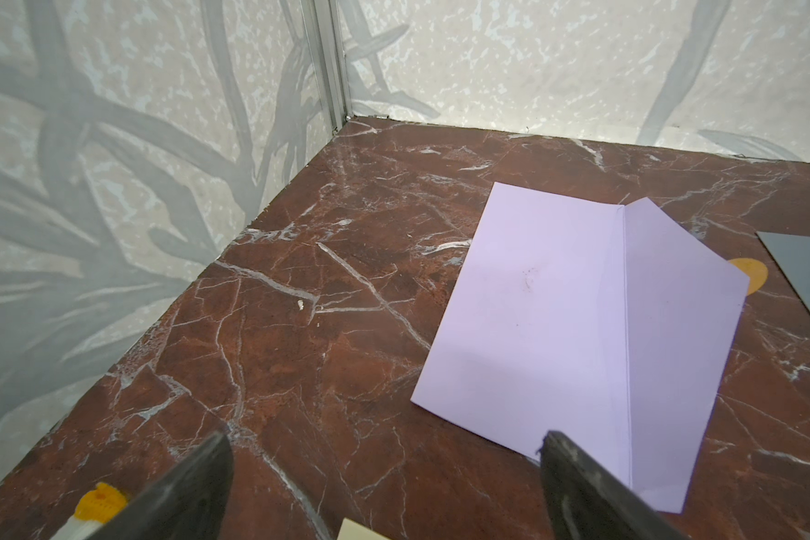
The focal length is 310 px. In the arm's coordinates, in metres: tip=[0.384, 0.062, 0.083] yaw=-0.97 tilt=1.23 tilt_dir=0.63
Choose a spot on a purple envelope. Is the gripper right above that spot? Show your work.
Purple envelope: pixel (587, 327)
Where the gripper would land: (396, 499)
Error right in the image ≈ 0.123 m
Error up in the image ≈ 0.083 m
Image right, in the arm's axes = (cos(yaw), sin(yaw)) = (cos(-0.97), sin(-0.97)) = (0.565, -0.825)
Image up, in the arm's axes = (-sin(yaw), cos(yaw)) = (0.825, 0.565)
Move = error right * image right + error up * image up = 0.123 * (0.565, -0.825) + 0.083 * (0.825, 0.565) = (0.138, -0.055) m
Target = tip + move = (0.384, 0.062) + (0.138, -0.055) = (0.522, 0.007) m
Distance to move = sqrt(0.138^2 + (-0.055)^2) = 0.149 m
Lined up (within 0.02 m)? 0.149 >= 0.02, so no
